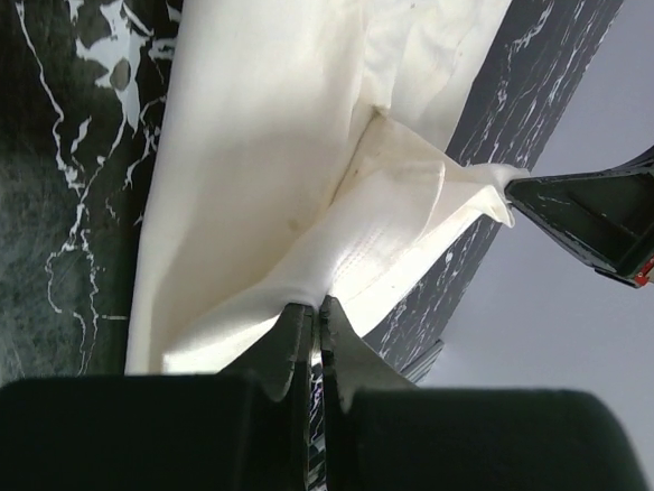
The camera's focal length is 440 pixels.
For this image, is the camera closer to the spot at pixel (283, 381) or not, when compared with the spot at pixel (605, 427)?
no
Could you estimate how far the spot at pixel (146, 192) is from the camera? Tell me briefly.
Approximately 6.6 in.
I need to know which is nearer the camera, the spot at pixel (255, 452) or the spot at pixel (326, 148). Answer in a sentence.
The spot at pixel (255, 452) is in front.
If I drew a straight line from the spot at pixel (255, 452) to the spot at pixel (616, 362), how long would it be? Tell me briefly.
Just about 31.1 in.
